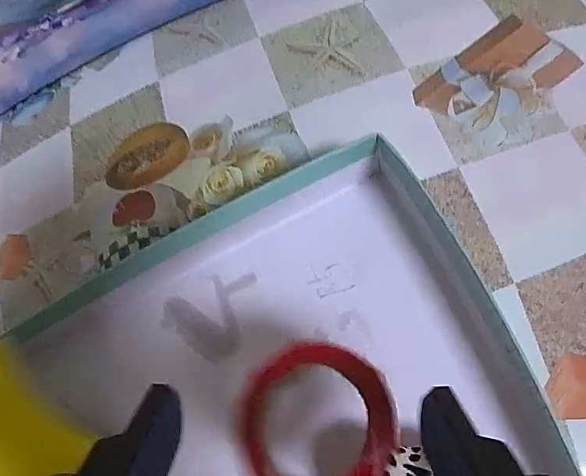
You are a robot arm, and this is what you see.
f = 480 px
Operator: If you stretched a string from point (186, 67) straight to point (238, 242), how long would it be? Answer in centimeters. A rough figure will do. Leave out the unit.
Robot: 13
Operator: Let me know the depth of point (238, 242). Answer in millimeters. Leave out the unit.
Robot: 221
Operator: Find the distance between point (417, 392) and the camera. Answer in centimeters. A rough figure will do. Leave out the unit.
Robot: 18
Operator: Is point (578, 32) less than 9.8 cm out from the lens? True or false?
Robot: false
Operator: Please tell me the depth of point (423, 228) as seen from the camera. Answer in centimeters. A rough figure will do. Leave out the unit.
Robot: 20
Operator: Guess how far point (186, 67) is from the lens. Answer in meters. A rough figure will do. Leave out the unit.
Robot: 0.27
